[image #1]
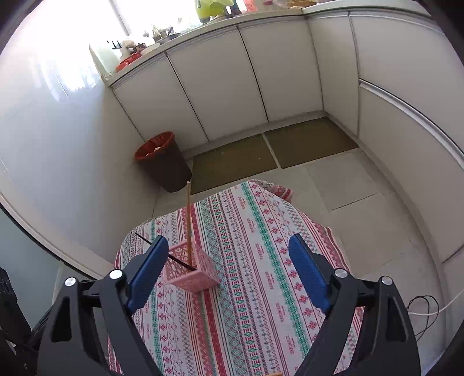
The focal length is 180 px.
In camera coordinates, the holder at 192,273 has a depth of 28.1 centimetres.
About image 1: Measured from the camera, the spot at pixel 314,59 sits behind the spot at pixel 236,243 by 34.2 centimetres.
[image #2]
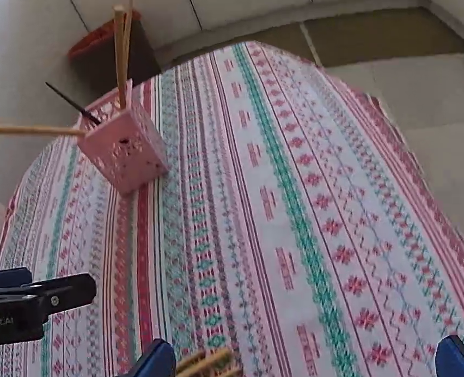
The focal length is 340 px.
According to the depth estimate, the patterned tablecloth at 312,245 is 27.5 centimetres from the camera.
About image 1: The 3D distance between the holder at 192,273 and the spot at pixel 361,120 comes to 92.0 centimetres.
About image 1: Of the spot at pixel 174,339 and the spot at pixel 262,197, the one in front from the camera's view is the spot at pixel 174,339.
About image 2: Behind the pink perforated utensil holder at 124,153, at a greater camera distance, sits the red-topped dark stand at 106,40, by 52.7 centimetres.
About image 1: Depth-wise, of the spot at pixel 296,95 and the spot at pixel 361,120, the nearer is the spot at pixel 361,120.
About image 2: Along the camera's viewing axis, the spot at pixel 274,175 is 34.1 centimetres out.
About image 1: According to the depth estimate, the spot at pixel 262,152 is 103.6 centimetres from the camera.
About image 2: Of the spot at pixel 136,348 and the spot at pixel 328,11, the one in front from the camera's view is the spot at pixel 136,348.
